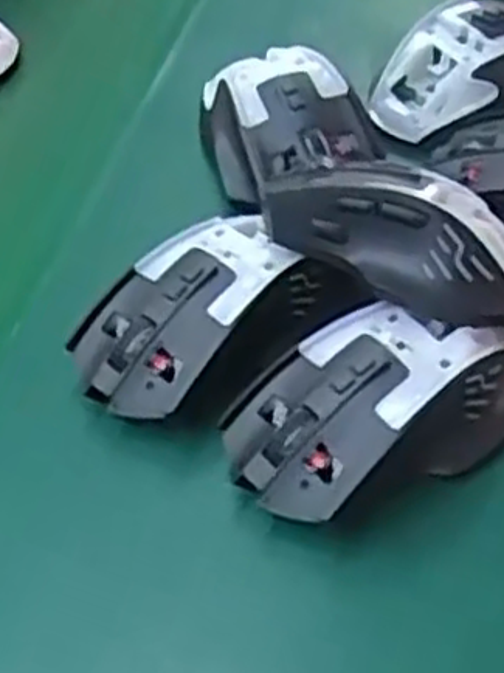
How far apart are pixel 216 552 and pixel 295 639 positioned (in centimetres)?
4.4

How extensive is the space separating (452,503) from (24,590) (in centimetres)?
15.0

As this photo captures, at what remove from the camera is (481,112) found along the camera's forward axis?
469mm

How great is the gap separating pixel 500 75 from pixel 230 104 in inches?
4.95

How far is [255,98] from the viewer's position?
0.466 metres

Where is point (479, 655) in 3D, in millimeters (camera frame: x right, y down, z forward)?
(71, 99, 325)

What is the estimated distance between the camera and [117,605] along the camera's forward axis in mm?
362

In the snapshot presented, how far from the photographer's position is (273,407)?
37.4 cm

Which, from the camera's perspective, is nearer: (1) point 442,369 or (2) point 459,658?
(2) point 459,658

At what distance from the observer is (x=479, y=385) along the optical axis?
0.368 meters

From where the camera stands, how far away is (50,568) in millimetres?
377

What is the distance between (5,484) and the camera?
0.406 meters

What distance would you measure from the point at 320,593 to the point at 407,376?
0.077m

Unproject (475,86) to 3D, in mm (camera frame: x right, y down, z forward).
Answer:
(103, -116, 470)

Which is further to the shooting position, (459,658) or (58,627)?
(58,627)

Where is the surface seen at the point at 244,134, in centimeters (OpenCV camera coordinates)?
(-0.3, -9.0, 46.0)

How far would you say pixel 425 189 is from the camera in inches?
15.28

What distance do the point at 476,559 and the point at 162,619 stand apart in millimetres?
106

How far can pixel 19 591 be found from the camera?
37.3 cm

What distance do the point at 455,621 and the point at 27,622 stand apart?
0.143 meters
